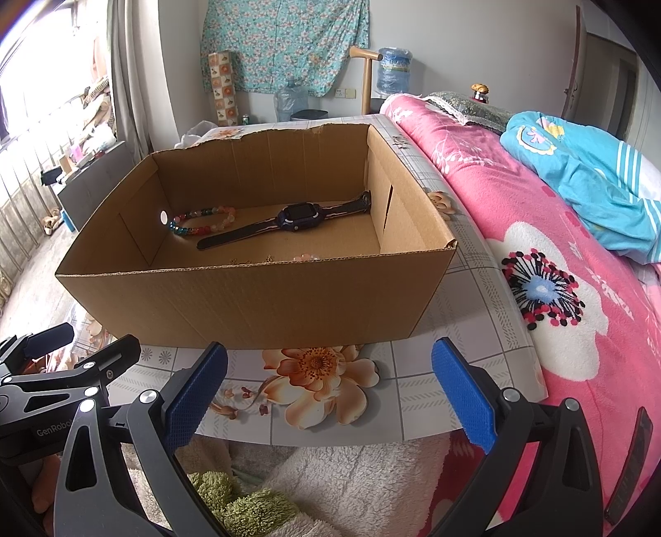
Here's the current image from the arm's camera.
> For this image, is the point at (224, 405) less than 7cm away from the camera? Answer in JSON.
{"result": false}
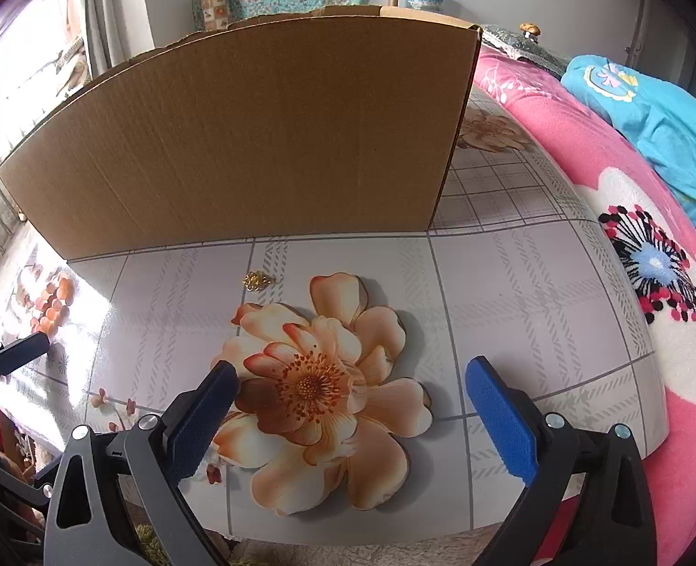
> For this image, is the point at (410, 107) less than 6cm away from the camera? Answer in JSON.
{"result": false}
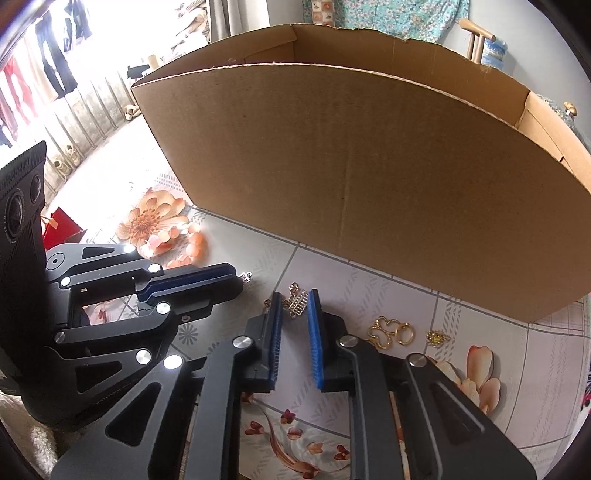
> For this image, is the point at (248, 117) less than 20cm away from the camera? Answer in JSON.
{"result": true}
